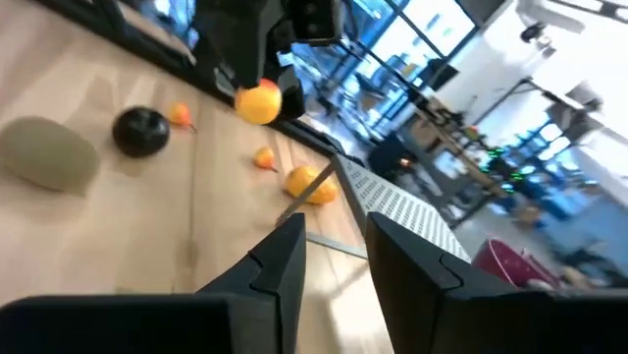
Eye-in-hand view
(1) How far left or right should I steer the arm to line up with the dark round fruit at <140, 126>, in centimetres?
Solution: 19.8 cm to the left
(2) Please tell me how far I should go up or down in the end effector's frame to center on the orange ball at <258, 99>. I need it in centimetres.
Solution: 2.8 cm up
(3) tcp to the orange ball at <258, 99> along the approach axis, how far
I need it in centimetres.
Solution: 12.2 cm
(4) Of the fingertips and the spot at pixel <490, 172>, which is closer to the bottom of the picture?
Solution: the fingertips
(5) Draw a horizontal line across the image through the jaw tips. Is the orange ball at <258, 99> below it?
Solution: no
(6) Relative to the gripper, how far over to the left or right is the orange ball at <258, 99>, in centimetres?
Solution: 4.7 cm to the left
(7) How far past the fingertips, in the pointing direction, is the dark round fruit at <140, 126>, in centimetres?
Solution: 24.7 cm
